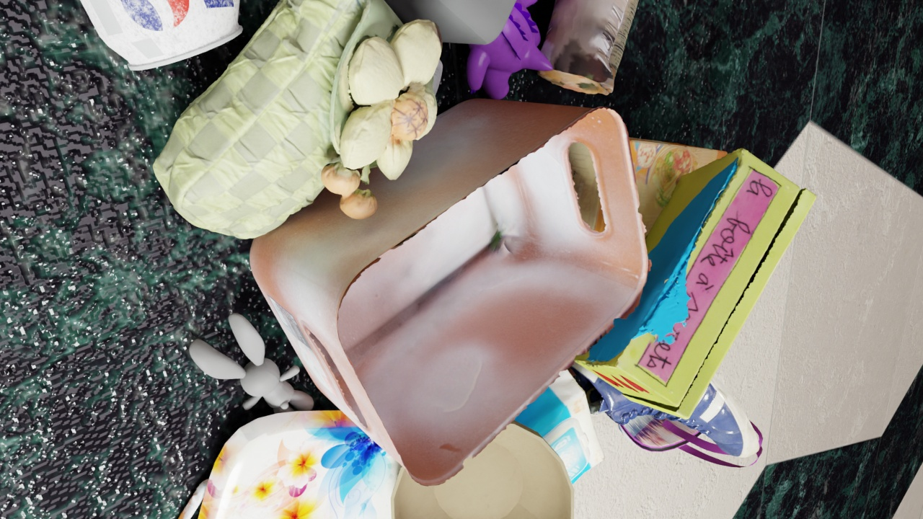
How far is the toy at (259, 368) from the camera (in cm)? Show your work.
Edge pixels: (229, 323), (314, 402)
Actual size ≈ 8.6 cm
Size in pixels = √((314 − 229)² + (402 − 323)²) = 116 px
Focal length ≈ 660 px
Depth = focal length × actual size / size in pixels = 660 × 8.6 / 116 = 48.9 cm
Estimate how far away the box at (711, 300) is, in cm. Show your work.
Edge pixels: (762, 161), (625, 396)
Actual size ≈ 24.1 cm
Size in pixels = √((762 − 625)² + (396 − 161)²) = 272 px
Depth = focal length × actual size / size in pixels = 660 × 24.1 / 272 = 58.5 cm
